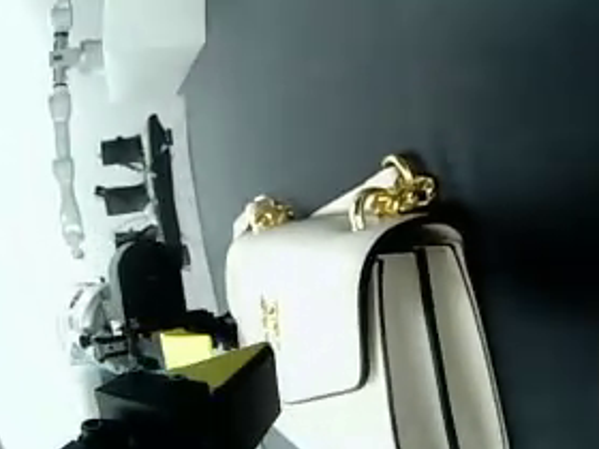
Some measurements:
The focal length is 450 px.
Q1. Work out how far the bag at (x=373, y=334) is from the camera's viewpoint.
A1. approx. 150 millimetres

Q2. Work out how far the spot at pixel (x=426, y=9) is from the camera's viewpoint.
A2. approx. 164 millimetres

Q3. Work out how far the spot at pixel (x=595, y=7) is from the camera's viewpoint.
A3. approx. 96 millimetres

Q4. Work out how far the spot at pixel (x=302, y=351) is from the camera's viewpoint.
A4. approx. 201 millimetres

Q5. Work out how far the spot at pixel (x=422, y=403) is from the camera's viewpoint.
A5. approx. 159 millimetres

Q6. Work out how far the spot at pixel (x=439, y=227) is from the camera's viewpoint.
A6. approx. 161 millimetres

